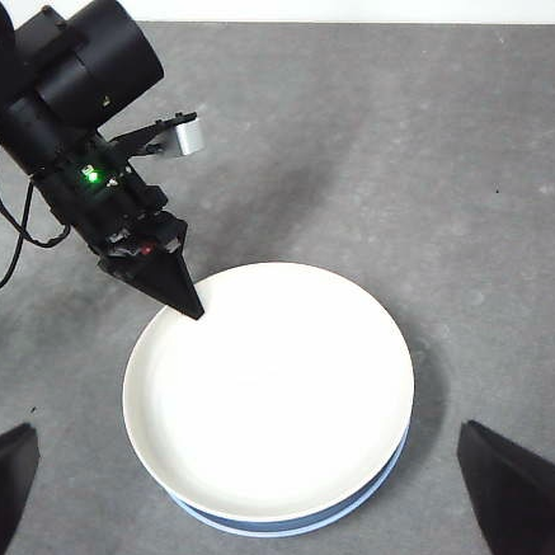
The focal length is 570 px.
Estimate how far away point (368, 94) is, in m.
0.66
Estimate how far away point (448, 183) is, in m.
0.55
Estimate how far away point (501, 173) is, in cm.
54.1
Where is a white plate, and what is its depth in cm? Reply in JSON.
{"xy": [269, 395], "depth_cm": 42.8}
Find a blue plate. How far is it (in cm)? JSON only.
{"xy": [263, 521], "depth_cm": 35.9}
